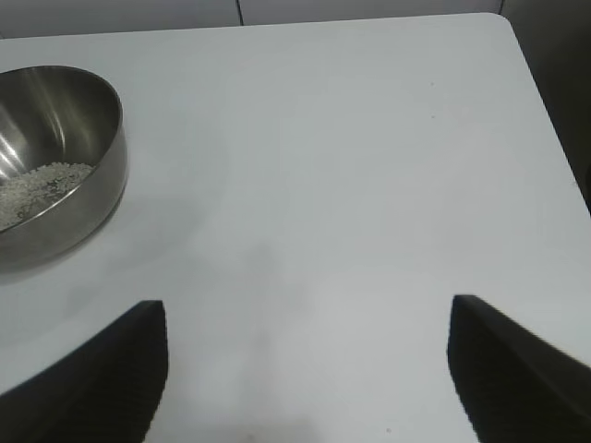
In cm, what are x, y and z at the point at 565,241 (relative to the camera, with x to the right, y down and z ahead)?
(21.9, 2.5, 39.3)

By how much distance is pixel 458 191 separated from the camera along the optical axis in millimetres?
433

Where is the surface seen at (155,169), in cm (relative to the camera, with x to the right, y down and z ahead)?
(-14.2, -4.2, 47.1)

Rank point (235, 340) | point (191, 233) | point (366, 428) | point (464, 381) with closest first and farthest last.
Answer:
1. point (464, 381)
2. point (366, 428)
3. point (235, 340)
4. point (191, 233)

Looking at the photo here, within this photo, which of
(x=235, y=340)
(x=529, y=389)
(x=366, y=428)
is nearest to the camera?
(x=529, y=389)

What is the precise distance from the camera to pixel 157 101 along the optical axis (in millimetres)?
545

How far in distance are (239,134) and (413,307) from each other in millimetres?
257

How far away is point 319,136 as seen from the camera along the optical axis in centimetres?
49.2

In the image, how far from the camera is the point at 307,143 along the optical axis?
0.486 metres

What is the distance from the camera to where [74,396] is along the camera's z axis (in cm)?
7.7

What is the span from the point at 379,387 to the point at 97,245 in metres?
0.261

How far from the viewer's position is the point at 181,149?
1.608 ft

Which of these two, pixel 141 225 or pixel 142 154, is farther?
pixel 142 154

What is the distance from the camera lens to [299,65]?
576 millimetres

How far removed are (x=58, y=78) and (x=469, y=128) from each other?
40.1 centimetres

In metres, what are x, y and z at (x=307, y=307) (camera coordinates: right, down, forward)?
(0.007, 0.074, 0.364)

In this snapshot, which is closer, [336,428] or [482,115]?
[336,428]

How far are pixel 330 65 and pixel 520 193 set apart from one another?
27.0 cm

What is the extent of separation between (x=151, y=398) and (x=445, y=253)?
32.0 centimetres

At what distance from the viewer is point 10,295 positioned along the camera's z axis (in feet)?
1.252

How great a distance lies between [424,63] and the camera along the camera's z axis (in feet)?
1.851

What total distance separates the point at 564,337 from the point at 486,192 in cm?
14.1
